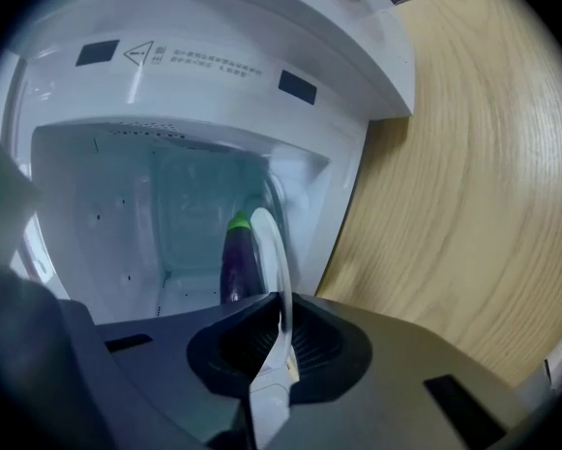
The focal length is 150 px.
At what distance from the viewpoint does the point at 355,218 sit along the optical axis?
0.128 meters

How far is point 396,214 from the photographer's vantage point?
9.6 cm

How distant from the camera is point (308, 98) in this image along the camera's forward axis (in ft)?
0.208

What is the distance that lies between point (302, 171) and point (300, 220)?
0.135 feet

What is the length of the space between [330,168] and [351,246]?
0.079 metres

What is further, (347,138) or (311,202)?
(311,202)

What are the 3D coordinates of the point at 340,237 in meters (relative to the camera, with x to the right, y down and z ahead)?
(0.061, 0.013, 0.143)

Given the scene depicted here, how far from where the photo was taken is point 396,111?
0.214ft

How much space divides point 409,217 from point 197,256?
0.386m

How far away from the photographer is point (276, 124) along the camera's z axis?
6.4cm

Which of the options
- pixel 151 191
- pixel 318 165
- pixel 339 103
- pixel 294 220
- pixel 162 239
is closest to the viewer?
pixel 339 103

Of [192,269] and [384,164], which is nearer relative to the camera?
[384,164]

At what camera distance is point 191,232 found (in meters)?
0.295

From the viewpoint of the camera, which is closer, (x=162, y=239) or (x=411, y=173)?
(x=411, y=173)

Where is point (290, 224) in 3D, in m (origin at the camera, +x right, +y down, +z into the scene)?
(0.009, -0.001, 0.136)

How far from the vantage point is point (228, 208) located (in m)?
0.314

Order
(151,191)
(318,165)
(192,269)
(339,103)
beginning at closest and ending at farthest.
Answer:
(339,103) → (318,165) → (151,191) → (192,269)

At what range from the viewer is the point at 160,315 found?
0.198 m

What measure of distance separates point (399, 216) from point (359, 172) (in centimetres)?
5.4

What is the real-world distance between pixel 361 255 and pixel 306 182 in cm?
8.3

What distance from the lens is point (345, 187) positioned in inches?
4.13

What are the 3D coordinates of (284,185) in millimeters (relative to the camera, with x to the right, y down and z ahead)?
(4, -40, 144)

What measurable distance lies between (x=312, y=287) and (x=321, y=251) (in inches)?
1.83
